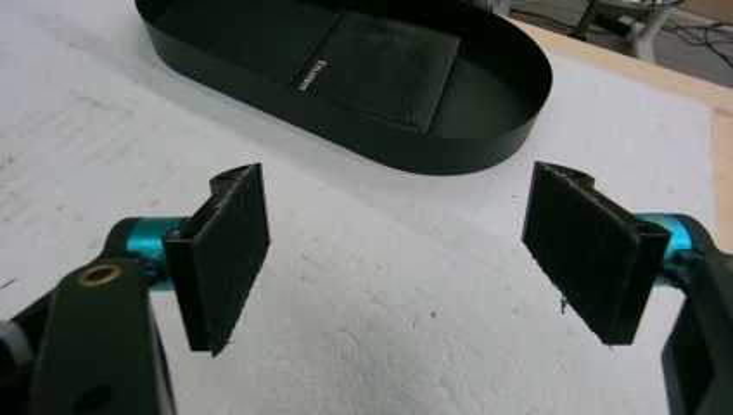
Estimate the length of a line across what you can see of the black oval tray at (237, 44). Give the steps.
True span ≈ 21.5 cm
Edge pixels: (211, 87), (550, 87)
Apparent span = 550 − 211 = 339 px
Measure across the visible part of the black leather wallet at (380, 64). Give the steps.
True span ≈ 9.4 cm
Edge pixels: (318, 42), (443, 87)
Apparent span = √((443 − 318)² + (87 − 42)²) = 133 px
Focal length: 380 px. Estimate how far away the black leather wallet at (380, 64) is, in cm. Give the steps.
Depth = focal length × true span ÷ apparent span = 380 × 9.4 ÷ 133 = 26.9 cm
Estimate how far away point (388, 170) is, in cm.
21.6
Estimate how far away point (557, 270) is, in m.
0.101
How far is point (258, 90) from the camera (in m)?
0.222
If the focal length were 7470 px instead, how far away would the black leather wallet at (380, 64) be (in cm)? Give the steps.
Depth = focal length × true span ÷ apparent span = 7470 × 9.4 ÷ 133 = 528.0 cm
